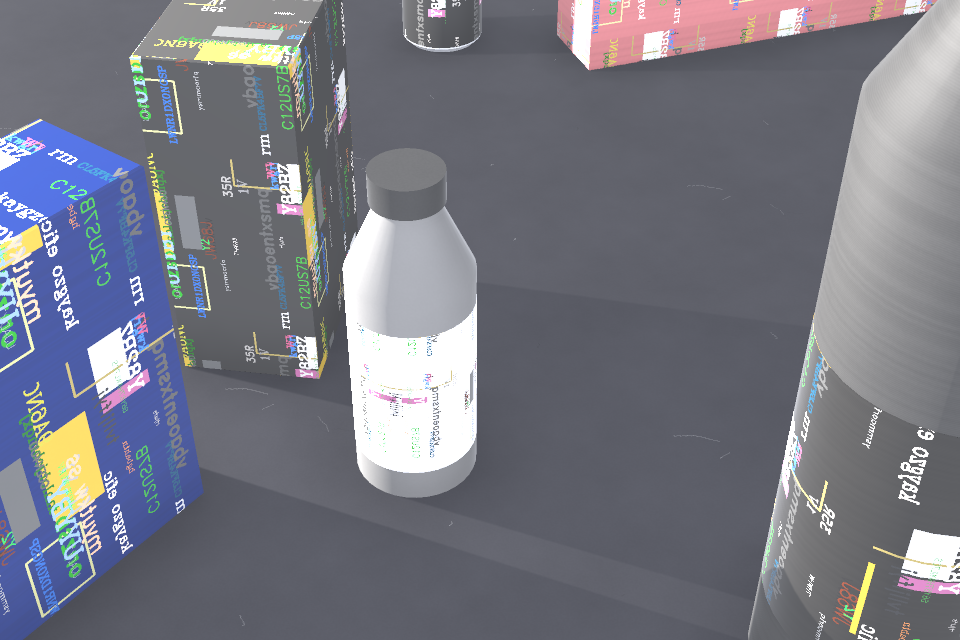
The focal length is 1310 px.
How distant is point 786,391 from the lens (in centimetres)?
61.3

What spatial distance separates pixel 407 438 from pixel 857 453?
0.673 ft

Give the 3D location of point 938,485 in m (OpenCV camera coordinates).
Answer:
(0.132, 0.048, 0.378)

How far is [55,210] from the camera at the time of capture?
1.428 ft

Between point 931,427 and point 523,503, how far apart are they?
0.732 feet

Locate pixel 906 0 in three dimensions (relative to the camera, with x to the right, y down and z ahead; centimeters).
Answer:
(29.7, -22.2, 91.4)

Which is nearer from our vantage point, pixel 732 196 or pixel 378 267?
pixel 378 267

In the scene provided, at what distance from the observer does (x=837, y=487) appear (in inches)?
15.85

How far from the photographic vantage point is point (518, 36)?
89.5 centimetres

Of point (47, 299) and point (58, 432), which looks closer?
point (47, 299)

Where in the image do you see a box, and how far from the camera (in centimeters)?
(251,177), 55.1 centimeters

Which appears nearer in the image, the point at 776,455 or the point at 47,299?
the point at 47,299

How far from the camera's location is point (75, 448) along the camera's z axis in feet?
1.59

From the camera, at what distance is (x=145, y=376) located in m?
0.50

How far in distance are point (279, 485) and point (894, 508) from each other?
0.895 ft

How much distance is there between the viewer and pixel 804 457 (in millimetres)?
417

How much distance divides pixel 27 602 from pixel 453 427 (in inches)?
6.99

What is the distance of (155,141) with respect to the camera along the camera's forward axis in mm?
547
